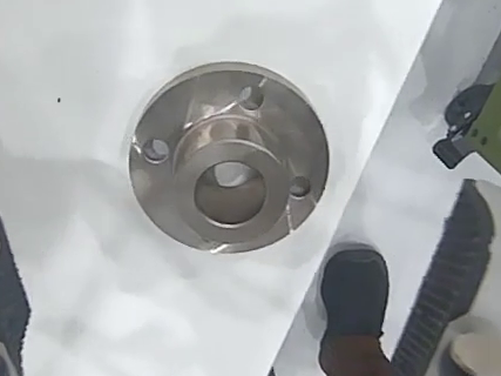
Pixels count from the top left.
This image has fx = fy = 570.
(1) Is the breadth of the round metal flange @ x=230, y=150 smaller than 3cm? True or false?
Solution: False
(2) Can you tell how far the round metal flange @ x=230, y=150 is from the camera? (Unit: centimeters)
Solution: 14.0cm
